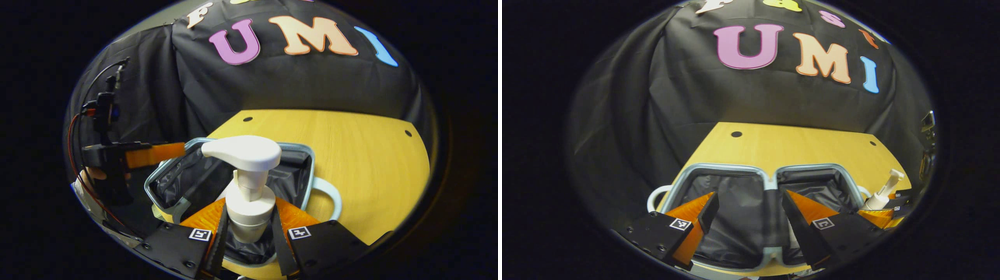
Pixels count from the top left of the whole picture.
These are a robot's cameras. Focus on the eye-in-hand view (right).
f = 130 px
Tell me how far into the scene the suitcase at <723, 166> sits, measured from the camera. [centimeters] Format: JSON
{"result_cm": 30.2}
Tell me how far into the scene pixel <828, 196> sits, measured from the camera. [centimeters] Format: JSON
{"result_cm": 27.1}
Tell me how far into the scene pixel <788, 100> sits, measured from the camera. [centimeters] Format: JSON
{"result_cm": 55.7}
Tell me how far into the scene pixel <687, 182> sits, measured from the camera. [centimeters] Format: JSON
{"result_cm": 26.8}
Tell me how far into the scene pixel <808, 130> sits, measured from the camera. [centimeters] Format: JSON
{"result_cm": 62.2}
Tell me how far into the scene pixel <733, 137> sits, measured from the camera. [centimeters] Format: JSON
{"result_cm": 55.7}
